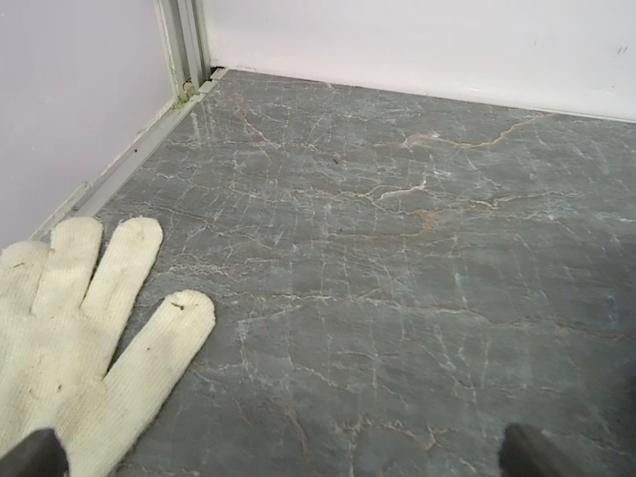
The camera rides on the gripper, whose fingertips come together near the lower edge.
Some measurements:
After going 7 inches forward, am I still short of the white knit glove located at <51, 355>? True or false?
False.
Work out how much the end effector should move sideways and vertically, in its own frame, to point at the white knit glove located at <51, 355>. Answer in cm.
left: 11 / down: 8
